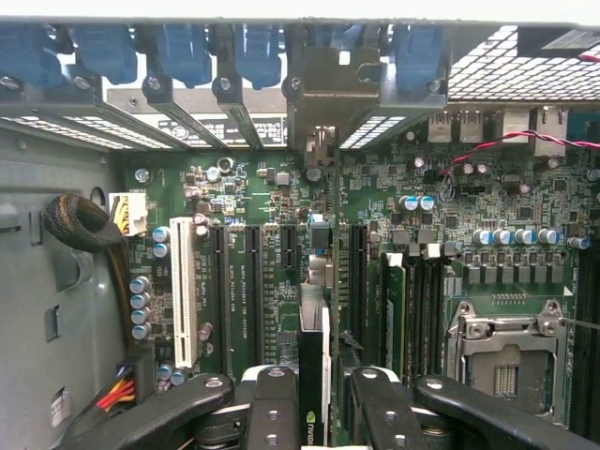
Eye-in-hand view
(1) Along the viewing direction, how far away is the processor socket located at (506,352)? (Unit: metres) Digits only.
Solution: 0.227
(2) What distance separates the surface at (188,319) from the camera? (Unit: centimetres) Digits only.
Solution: 21.0
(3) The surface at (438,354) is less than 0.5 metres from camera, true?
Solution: yes
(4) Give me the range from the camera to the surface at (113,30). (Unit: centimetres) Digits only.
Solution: 9.0
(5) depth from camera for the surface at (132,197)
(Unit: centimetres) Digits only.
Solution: 19.7
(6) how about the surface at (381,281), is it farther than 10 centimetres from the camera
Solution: yes
